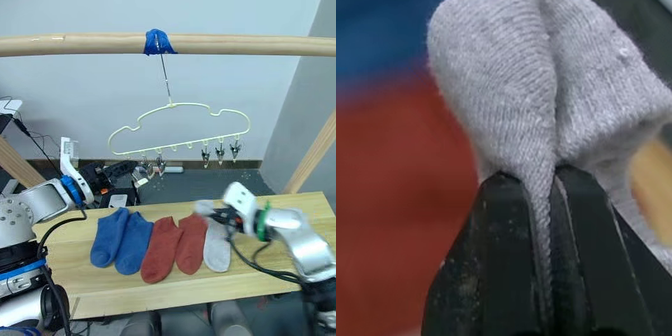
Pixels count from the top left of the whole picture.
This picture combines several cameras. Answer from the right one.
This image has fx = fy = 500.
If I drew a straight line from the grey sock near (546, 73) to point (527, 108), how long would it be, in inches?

roughly 0.3 inches

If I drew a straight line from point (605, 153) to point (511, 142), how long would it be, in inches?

roughly 0.8 inches

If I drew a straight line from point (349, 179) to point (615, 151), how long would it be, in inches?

roughly 7.4 inches

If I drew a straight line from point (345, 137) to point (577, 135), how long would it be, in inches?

roughly 7.9 inches

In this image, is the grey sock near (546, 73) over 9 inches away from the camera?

nope

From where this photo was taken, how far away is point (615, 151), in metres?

roughly 0.099 metres

